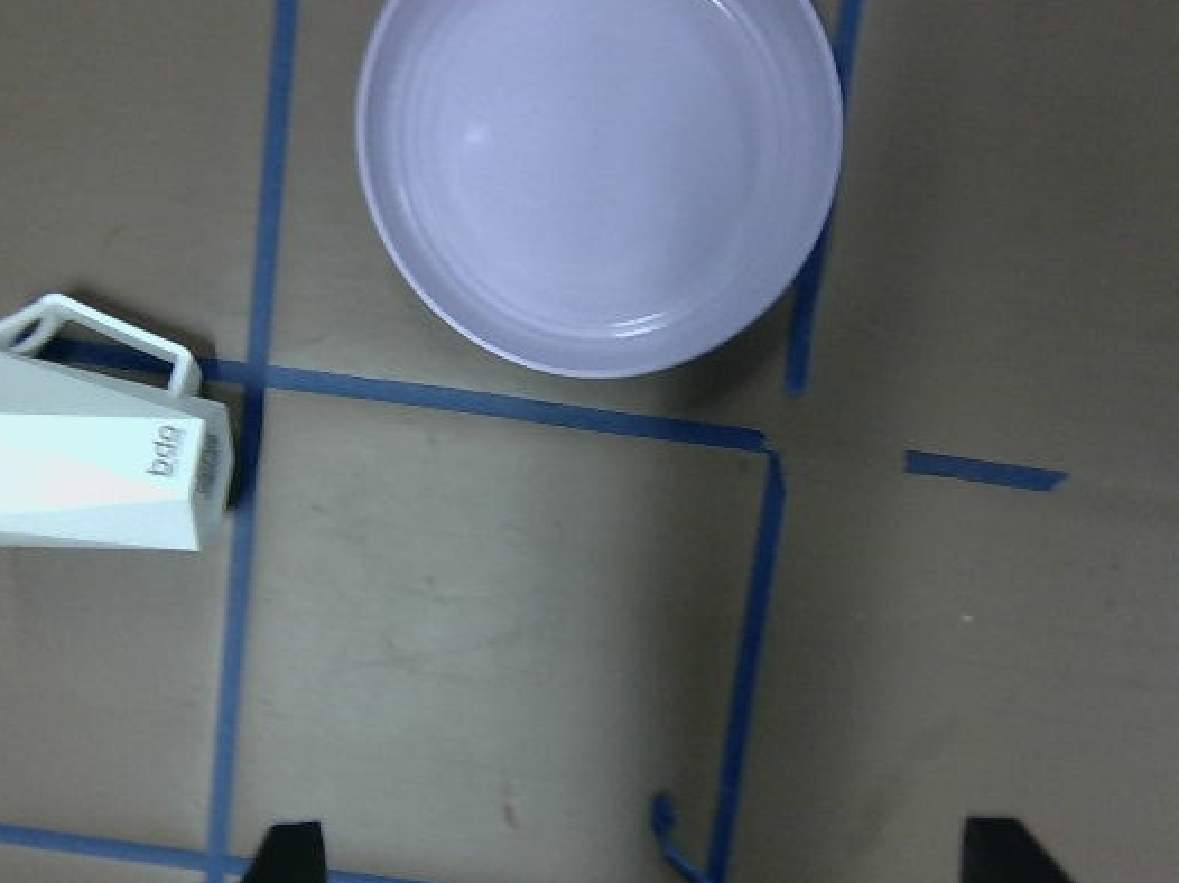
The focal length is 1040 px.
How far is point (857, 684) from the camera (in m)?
0.487
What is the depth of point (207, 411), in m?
0.433
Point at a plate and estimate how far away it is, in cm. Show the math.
Location: (599, 124)
Edges: (357, 146), (839, 146)
Size in the image = 839 − 357 = 482 px
Real size ≈ 19.8 cm
Depth = focal length × real size / size in the image = 1040 × 19.8 / 482 = 42.7 cm
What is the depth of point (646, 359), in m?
0.445
